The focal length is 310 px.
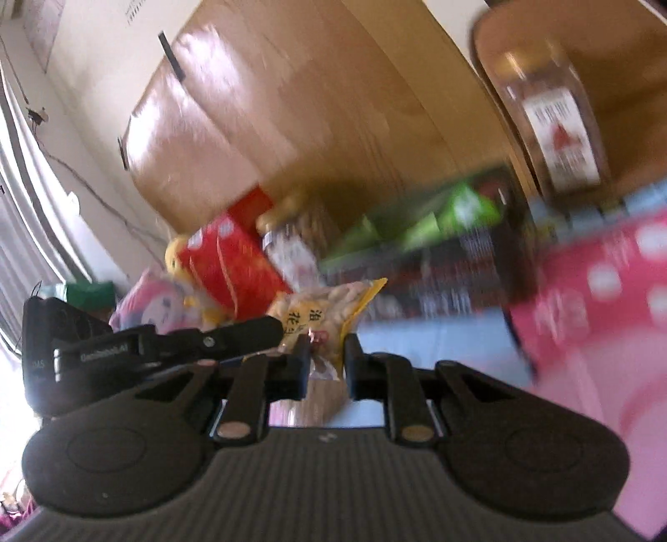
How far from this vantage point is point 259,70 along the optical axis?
1.334 ft

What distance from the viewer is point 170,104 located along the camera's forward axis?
19.82 inches

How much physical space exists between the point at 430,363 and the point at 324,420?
0.100m

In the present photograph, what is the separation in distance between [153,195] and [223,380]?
76.4 cm

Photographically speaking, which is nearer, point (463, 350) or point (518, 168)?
point (463, 350)

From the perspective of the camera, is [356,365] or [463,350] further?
[463,350]

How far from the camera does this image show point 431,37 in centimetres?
29.6

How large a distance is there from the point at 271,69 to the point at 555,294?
0.466 m

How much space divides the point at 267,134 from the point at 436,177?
0.281 meters

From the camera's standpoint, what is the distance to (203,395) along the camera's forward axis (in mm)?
71

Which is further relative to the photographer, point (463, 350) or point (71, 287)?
point (71, 287)

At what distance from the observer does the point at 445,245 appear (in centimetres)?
21.2

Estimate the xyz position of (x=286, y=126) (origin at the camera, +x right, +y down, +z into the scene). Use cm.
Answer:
(-6.5, -22.7, 45.9)

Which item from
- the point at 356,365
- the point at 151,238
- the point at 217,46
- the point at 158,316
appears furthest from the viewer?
the point at 151,238

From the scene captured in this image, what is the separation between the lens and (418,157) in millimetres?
412

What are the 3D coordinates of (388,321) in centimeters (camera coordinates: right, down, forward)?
(6.1, 5.3, 29.9)

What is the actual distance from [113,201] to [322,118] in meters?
0.705

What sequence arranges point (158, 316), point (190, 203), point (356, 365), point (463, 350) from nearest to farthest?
point (356, 365)
point (463, 350)
point (158, 316)
point (190, 203)

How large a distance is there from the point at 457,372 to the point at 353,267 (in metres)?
0.204

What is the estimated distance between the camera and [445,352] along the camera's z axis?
0.227 metres

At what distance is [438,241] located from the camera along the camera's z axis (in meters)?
0.213

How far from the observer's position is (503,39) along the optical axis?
24.8 cm

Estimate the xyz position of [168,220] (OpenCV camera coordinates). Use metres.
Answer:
(-0.411, -0.124, 0.726)
